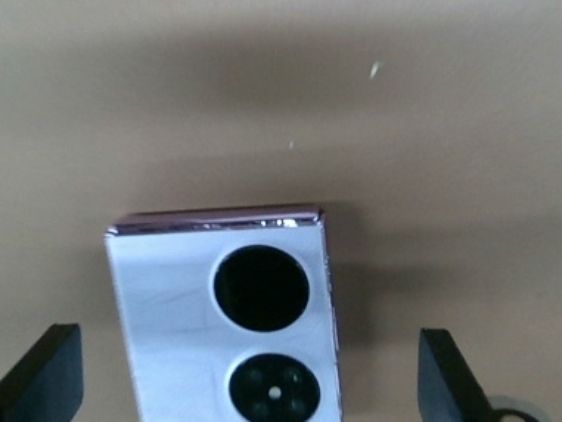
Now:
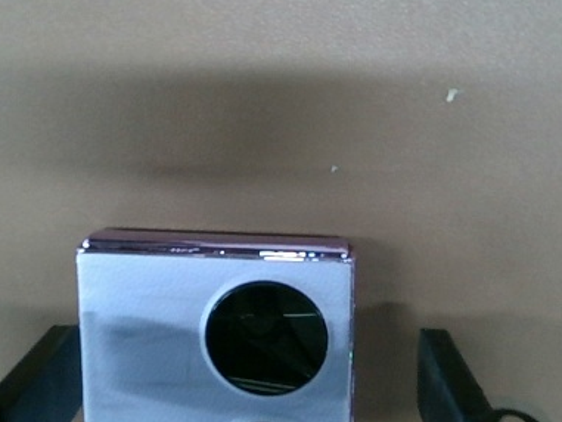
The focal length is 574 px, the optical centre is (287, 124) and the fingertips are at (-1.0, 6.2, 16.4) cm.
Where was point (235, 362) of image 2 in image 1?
[239, 308]
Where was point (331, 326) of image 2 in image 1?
[310, 275]
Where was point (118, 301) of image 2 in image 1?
[143, 271]
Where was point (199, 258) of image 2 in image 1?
[201, 233]
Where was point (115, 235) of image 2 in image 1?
[135, 219]
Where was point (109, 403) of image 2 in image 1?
[147, 349]
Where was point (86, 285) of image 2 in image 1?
[117, 260]
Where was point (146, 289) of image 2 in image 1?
[163, 260]
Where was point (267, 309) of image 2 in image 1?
[259, 265]
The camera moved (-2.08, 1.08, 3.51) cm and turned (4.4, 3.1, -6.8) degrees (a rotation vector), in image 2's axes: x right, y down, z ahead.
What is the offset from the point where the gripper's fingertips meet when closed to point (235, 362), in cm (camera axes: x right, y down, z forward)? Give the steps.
Same point in image 1: (239, 308)
Lens distortion: small
With the camera's turn undone = (239, 308) rotated by (-4.4, -3.1, 6.8) degrees = (181, 350)
Parallax in x = 181 - 235 = -54 px
Pixels from centre = 181 - 287 = -106 px
Depth = (focal length · move right - pixels from centre · move ahead) / parallax = (574 · (-2.08) - (-106) · 3.51) / (-54) = (-1193.92 - (-372.06)) / (-54) = -821.86 / (-54) = 15.2 cm
Right of the camera = (x - centre x) · depth / focal length = (235 - 287) · 15.2 / 574 = -1.4 cm
Down from the camera = (y - centre y) · depth / focal length = (362 - 124) · 15.2 / 574 = 6.3 cm
From the fingertips = (right, down, depth) - fingertips = (-1.4, 6.3, 15.2) - (-1.0, 6.2, 16.4) = (-0.4, 0.1, -1.2) cm
Between the fingers? yes
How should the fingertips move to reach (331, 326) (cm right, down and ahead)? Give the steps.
Same point in image 1: (310, 275)
Lens distortion: small
With the camera's turn undone = (310, 275) rotated by (-4.4, -3.1, 6.8) degrees = (258, 323)
Parallax in x = 258 - 331 = -73 px
Pixels from centre = 258 - 287 = -29 px
Depth = (focal length · move right - pixels from centre · move ahead) / parallax = (574 · (-2.08) - (-29) · 3.51) / (-73) = (-1193.92 - (-101.79)) / (-73) = -1092.13 / (-73) = 15.0 cm
Right of the camera = (x - centre x) · depth / focal length = (331 - 287) · 15.0 / 574 = 1.1 cm
Down from the camera = (y - centre y) · depth / focal length = (326 - 124) · 15.0 / 574 = 5.3 cm
From the fingertips = (right, down, depth) - fingertips = (1.1, 5.3, 15.0) - (-1.0, 6.2, 16.4) = (2.1, -0.9, -1.4) cm
Between the fingers? maybe
